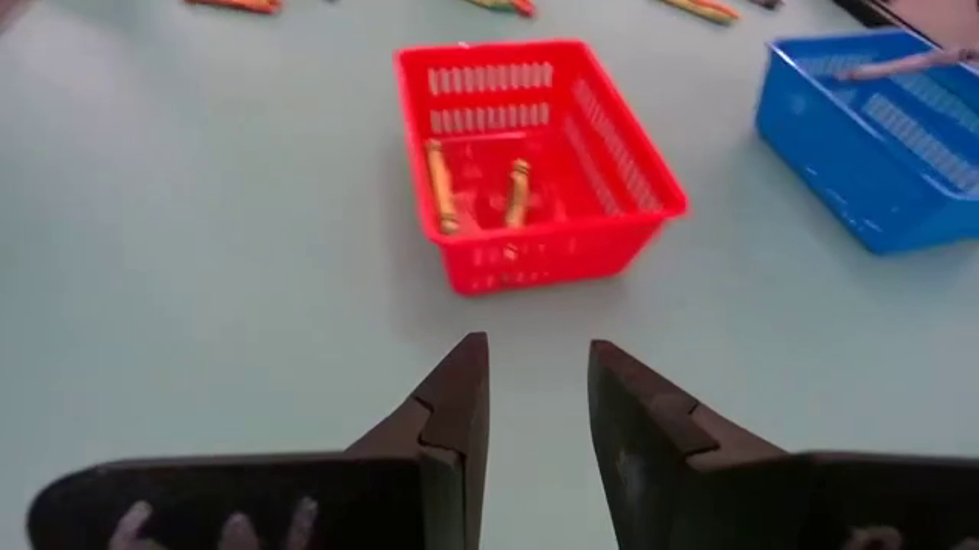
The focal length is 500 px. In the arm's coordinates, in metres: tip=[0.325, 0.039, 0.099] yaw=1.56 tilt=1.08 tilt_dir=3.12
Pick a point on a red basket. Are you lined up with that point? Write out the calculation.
Red basket: pixel (526, 229)
Going straight down, the gripper lands at: (519, 508)
Gap right in the picture: about 0.003 m
Gap up in the picture: about 0.087 m
Picture right, in the arm's axes = (cos(yaw), sin(yaw)) = (cos(1.56), sin(1.56)) = (0.011, 1.000)
Picture up, in the arm's axes = (-sin(yaw), cos(yaw)) = (-1.000, 0.011)
Move = gap right * picture right + gap up * picture up = 0.003 * (0.011, 1.000) + 0.087 * (-1.000, 0.011) = (-0.087, 0.004) m
Goal = tip + move = (0.325, 0.039) + (-0.087, 0.004) = (0.238, 0.043) m
Distance to move = sqrt((-0.087)^2 + 0.004^2) = 0.087 m
Lined up (within 0.02 m)? 0.087 >= 0.02, so no
